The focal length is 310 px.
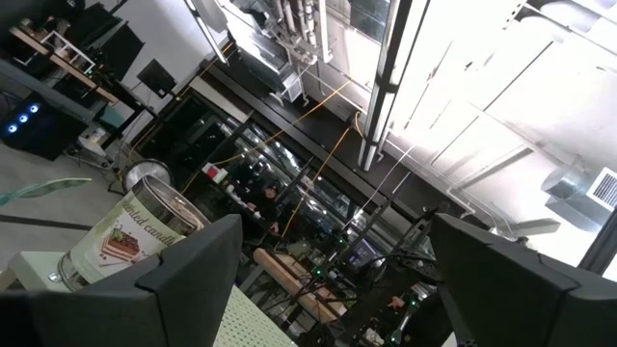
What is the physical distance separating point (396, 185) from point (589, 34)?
3.443m

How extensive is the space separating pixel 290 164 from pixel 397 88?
113.66 inches

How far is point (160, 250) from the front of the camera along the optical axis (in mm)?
233

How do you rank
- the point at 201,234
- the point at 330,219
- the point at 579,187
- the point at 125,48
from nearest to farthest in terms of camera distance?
1. the point at 201,234
2. the point at 579,187
3. the point at 125,48
4. the point at 330,219

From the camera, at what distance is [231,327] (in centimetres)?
36.4

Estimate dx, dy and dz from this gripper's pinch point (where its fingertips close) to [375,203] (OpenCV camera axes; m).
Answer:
(0.990, 0.400, 4.700)

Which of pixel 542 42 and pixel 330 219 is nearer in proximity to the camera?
pixel 542 42

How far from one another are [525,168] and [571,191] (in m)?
0.716

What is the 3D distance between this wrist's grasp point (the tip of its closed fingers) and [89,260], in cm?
22.8

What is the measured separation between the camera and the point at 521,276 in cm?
6.7

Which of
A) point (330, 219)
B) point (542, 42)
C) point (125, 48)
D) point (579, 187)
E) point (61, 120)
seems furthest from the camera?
point (330, 219)

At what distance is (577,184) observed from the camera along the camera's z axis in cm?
243.1

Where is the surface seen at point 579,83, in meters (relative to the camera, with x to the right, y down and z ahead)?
(1.783, -0.618, 2.042)

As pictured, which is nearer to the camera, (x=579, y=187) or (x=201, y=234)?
(x=201, y=234)

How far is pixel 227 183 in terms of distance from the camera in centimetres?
471.9

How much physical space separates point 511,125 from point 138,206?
320.5 centimetres

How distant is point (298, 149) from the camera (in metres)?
5.136

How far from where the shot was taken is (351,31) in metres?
3.327

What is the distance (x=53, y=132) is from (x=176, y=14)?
2570mm

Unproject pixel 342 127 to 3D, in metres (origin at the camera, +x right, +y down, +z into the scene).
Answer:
(0.542, -0.823, 5.257)

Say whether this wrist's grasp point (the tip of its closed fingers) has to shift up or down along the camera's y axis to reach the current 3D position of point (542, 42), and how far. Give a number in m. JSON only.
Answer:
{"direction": "up", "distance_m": 0.871}

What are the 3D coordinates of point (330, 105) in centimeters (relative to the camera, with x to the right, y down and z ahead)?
(33.1, -119.6, 525.4)

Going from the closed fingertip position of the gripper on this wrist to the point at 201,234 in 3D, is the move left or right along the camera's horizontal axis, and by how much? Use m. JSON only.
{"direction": "left", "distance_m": 0.040}

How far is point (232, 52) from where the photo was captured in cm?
557.2

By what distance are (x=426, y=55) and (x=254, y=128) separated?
3.324 metres

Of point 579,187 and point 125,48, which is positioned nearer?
point 579,187

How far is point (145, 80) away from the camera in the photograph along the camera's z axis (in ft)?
14.289
